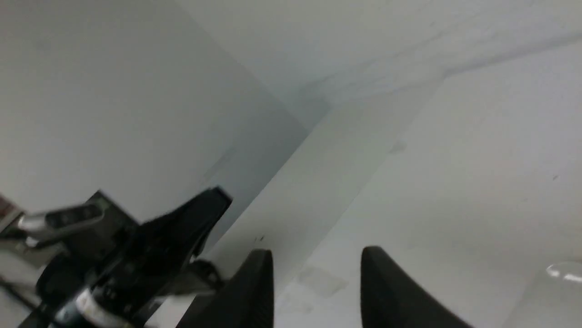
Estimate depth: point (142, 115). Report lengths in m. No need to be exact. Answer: about 1.60 m
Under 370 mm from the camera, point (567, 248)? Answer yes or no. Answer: no
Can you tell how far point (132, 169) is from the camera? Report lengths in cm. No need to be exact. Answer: about 158 cm
